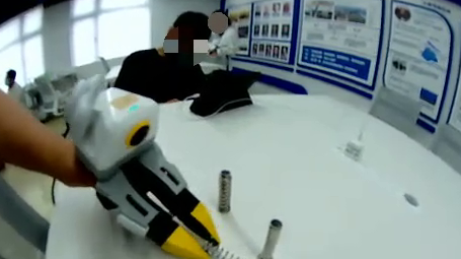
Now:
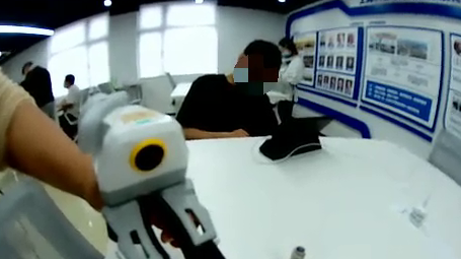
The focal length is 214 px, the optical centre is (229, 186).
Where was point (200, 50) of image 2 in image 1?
[133, 30]
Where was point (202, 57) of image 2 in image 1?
[135, 37]
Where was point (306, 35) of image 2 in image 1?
[241, 6]
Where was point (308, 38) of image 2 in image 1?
[243, 9]
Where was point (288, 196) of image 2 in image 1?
[219, 143]
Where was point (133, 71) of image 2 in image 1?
[67, 61]
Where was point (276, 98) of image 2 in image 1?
[209, 68]
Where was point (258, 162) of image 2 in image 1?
[188, 118]
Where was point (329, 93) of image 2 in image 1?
[265, 61]
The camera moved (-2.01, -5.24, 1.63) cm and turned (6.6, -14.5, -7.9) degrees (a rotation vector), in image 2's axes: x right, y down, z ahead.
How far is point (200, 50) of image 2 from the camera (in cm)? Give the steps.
Match in image 1: (133, 30)
Lens distortion: too large to triangulate
Estimated depth ≈ 373.0 cm
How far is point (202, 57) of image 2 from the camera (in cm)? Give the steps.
Match in image 1: (135, 37)
Lens distortion: too large to triangulate
Estimated depth ≈ 381.9 cm
